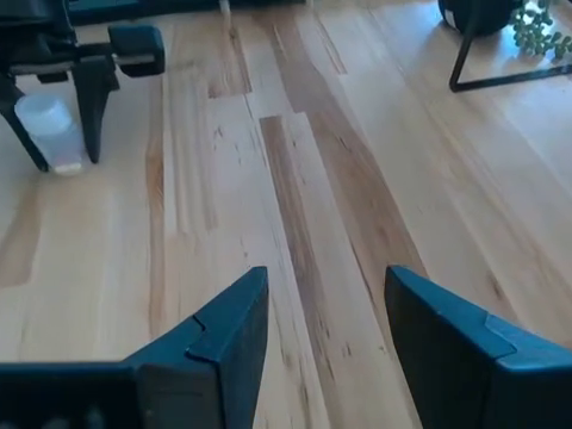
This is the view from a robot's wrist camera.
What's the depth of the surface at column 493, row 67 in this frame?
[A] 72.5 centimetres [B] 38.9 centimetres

[B]

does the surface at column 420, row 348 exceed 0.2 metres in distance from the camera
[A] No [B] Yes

[A]

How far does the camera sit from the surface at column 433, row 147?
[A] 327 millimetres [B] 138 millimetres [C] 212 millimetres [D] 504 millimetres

[A]

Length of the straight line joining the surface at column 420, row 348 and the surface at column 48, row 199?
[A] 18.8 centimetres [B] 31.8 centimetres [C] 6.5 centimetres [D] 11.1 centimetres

[B]

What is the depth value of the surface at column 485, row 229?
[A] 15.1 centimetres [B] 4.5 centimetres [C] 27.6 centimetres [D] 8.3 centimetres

[C]

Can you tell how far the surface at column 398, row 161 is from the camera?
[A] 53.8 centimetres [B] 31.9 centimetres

[B]

